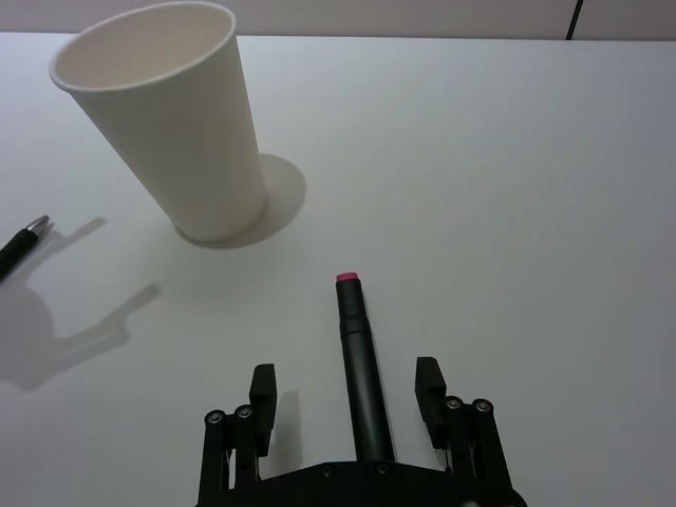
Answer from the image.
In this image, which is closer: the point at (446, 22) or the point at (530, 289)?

The point at (530, 289).

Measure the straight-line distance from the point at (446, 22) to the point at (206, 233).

About 0.302 m.

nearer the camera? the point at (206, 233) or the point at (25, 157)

The point at (206, 233).

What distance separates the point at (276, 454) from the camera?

About 0.185 m.

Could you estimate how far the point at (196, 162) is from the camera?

About 0.204 m.

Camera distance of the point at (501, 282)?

About 0.234 m.

